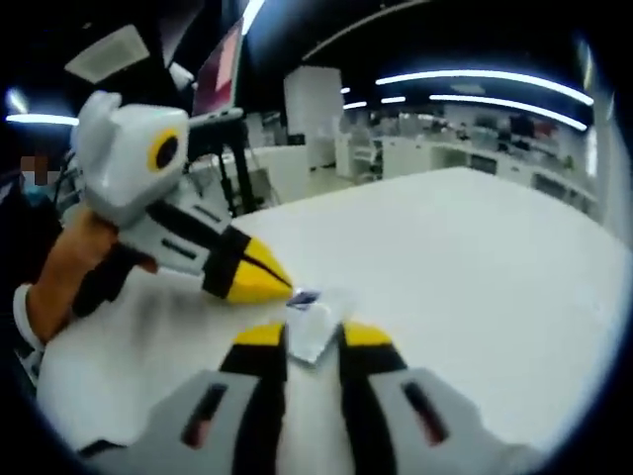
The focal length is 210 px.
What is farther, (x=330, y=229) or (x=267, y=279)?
(x=330, y=229)

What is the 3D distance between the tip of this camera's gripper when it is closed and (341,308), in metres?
0.014

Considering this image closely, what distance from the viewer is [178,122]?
0.309 ft

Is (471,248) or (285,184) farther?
(285,184)

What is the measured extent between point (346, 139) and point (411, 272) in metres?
3.353

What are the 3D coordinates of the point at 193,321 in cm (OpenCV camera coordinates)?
(-9.9, 7.1, 13.8)

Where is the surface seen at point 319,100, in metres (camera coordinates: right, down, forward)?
(0.123, -2.818, 3.727)

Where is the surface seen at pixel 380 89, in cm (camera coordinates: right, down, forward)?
(160.0, -349.3, 393.8)

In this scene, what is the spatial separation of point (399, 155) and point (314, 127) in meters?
2.356

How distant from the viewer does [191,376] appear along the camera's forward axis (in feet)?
0.302

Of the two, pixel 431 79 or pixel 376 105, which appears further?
pixel 376 105

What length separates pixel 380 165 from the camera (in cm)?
282.9

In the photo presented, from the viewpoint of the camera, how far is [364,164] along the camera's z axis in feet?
10.046

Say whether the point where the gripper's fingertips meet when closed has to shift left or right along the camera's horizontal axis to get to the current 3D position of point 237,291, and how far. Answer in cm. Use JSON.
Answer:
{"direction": "left", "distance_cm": 6.2}

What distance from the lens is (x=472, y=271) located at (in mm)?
150

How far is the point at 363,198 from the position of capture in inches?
13.87

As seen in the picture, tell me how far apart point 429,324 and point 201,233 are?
17.8cm

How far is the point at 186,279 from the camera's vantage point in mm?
188

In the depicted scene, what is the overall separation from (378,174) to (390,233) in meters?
2.950

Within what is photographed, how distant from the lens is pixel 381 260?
0.189 meters

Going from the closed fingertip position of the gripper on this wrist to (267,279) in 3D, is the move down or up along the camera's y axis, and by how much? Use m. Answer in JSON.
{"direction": "up", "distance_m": 0.022}

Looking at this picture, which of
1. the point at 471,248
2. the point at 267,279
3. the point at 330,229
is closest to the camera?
the point at 267,279

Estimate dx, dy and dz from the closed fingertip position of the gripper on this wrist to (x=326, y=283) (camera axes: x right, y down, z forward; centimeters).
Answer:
(-0.1, -1.4, 4.2)

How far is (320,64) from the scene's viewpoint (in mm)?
3519

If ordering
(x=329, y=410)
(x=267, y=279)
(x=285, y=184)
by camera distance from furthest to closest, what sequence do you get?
1. (x=285, y=184)
2. (x=267, y=279)
3. (x=329, y=410)

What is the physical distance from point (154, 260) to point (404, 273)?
0.630ft

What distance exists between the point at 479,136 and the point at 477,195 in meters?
4.541
